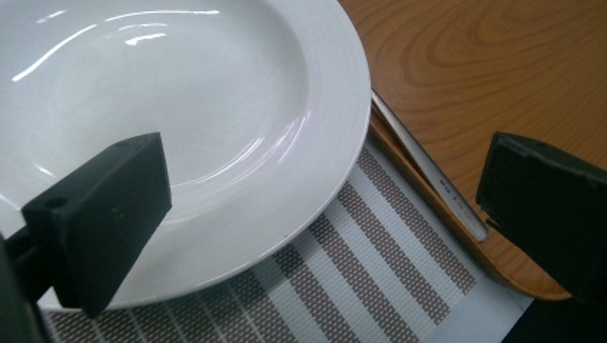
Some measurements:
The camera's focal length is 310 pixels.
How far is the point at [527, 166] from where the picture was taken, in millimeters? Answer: 73 millimeters or so.
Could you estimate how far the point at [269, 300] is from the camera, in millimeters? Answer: That's 139 millimeters.
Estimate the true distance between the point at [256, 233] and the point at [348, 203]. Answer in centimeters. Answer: approx 6.2 centimeters
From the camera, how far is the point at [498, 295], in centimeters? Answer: Its depth is about 16.0 centimeters.
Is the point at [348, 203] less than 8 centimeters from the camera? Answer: No.
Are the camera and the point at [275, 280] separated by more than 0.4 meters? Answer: No.
